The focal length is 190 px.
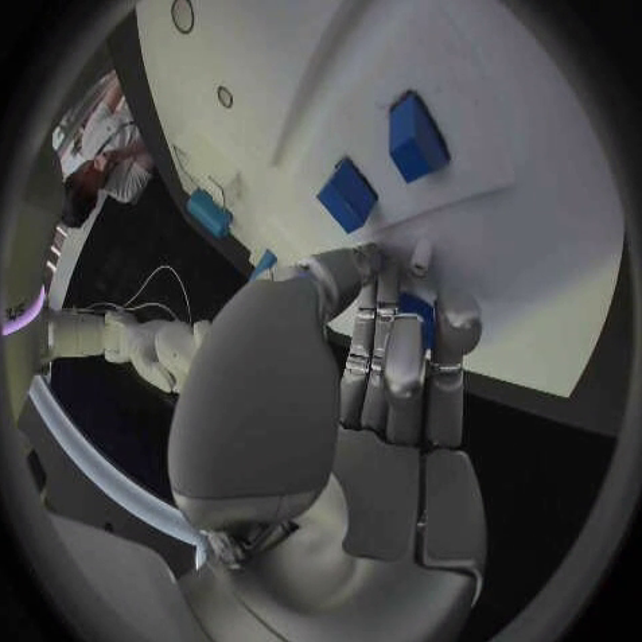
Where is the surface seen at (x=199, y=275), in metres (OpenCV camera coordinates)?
(-0.443, -0.134, 0.574)

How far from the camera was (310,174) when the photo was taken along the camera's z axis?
0.302 feet

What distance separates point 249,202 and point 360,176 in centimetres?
13.7

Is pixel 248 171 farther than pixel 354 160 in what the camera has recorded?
Yes

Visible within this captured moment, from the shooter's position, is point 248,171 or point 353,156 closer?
point 353,156

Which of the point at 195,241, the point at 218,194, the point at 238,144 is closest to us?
the point at 238,144

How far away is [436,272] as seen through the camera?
93 mm

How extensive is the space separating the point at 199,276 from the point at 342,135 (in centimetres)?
68.7

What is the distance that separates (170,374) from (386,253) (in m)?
0.36

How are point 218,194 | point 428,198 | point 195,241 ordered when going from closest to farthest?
point 428,198, point 218,194, point 195,241

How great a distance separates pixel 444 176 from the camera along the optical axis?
4.9 centimetres

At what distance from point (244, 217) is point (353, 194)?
17.9 cm

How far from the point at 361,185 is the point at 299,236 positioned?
9.5cm

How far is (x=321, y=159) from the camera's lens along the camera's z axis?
0.08m

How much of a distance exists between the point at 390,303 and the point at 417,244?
3.2cm

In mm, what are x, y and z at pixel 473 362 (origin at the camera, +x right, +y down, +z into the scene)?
(145, 32, 136)

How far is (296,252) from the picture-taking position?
186 millimetres

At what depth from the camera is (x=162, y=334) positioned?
0.25 meters

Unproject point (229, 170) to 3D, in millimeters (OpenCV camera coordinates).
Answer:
(-80, -105, 127)

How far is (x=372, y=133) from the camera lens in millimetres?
54

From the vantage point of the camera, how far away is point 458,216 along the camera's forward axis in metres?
0.06

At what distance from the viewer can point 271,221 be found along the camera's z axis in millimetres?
168

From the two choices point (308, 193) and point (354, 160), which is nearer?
point (354, 160)
